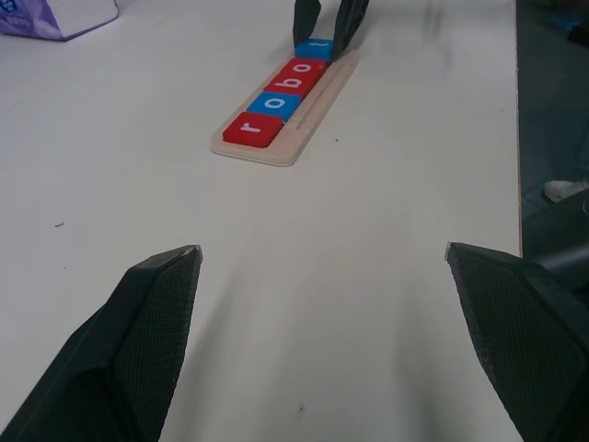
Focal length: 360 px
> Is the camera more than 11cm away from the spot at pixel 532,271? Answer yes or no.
No
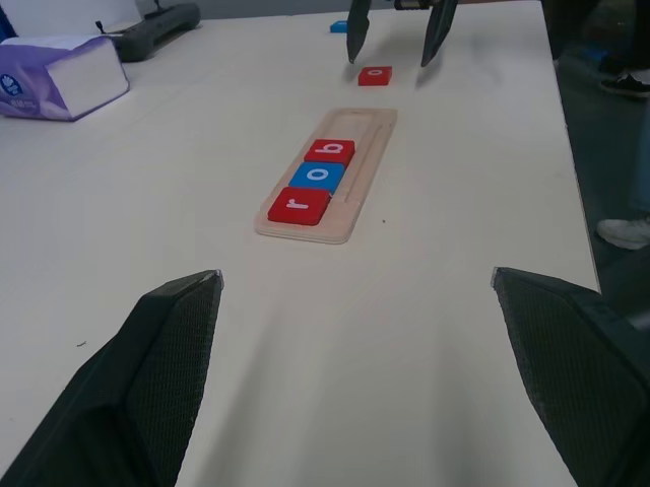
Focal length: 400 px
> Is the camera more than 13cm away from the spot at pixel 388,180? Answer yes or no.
Yes
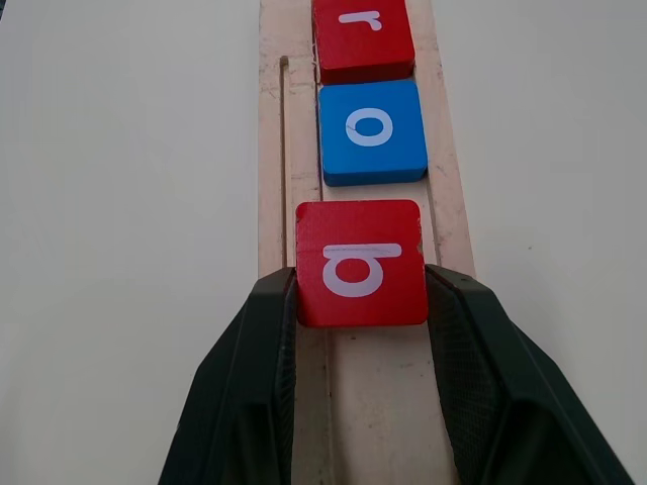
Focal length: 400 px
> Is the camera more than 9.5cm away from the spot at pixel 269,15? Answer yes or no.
Yes
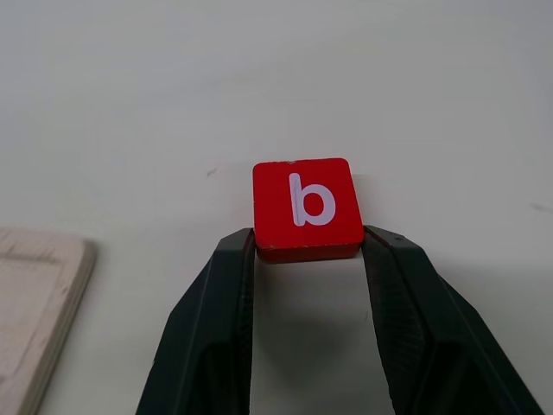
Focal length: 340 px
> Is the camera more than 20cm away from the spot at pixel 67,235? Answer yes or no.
No
